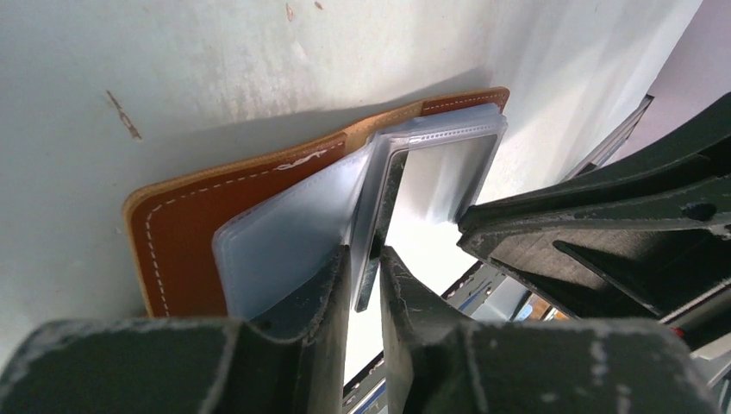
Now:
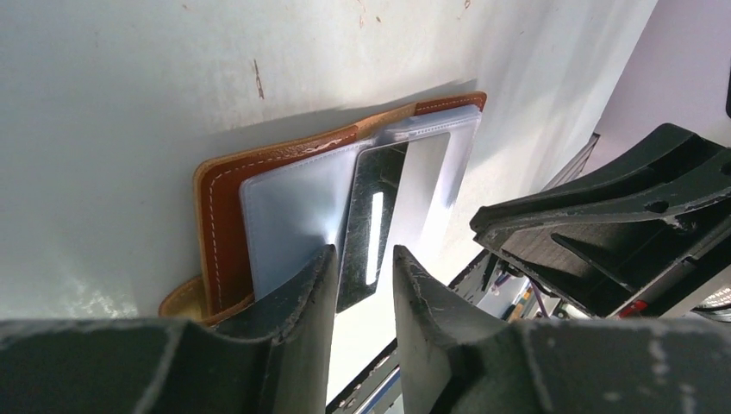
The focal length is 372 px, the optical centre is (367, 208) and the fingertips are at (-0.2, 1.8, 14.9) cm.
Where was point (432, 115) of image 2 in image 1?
[441, 116]
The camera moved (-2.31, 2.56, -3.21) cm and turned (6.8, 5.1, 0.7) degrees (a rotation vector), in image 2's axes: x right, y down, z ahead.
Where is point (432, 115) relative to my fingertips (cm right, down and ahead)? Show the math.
In image 1: (441, 116)
Lens distortion: small
Without the rotation = (441, 116) rotated by (-6.8, -5.1, -0.7) degrees = (405, 162)
Shift in y = 162 - 115 = 47 px
Pixels from centre = 162 - 208 = -46 px
Depth = (focal length * move down - pixels from centre * move ahead) / shift = (372 * 2.56 - (-46) * (-3.21)) / 47 = (952.32 - 147.66) / 47 = 804.66 / 47 = 17.1 cm
Right of the camera = (x - centre x) * depth / focal length = (432 - 367) * 17.1 / 372 = 3.0 cm
Down from the camera = (y - centre y) * depth / focal length = (115 - 208) * 17.1 / 372 = -4.3 cm
From the fingertips = (right, down, depth) - fingertips = (3.0, -4.3, 17.1) - (-0.2, 1.8, 14.9) = (3.2, -6.1, 2.2) cm
Would closing now pinch that exact spot? no
